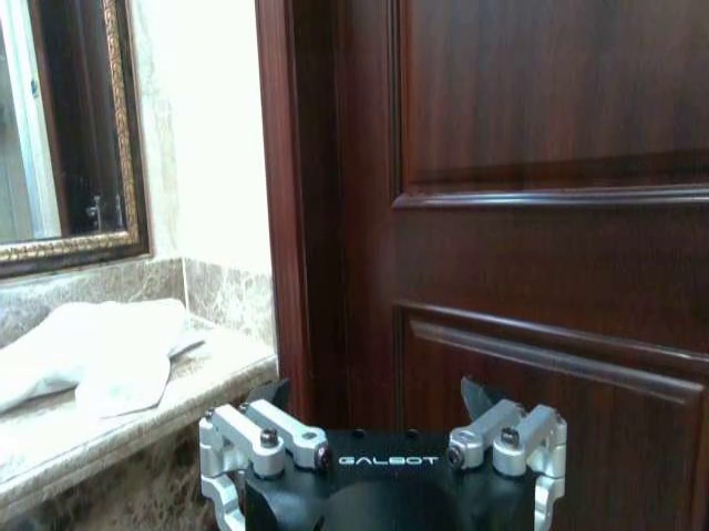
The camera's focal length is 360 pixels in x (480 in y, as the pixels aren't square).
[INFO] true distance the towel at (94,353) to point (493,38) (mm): 715
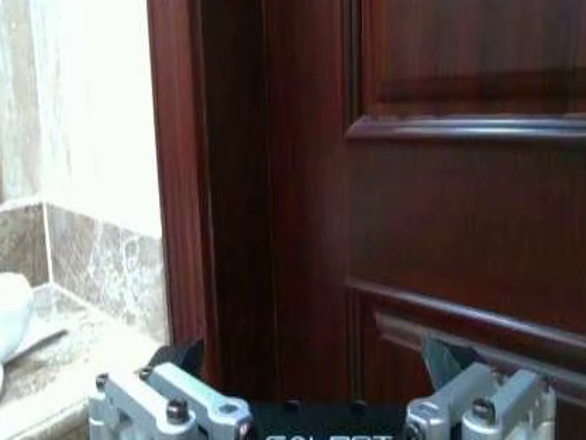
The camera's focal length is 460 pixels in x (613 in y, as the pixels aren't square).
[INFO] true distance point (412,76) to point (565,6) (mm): 138
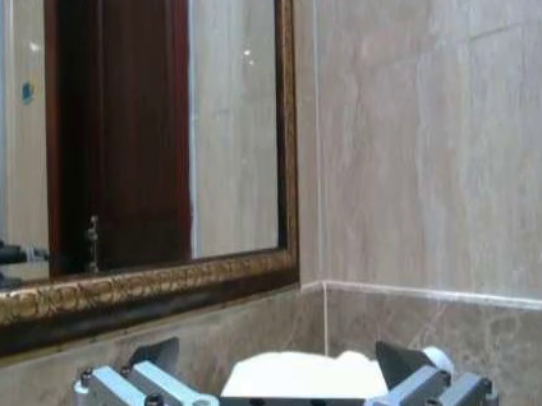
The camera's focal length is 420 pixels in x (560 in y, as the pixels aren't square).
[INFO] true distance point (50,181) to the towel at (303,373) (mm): 1263
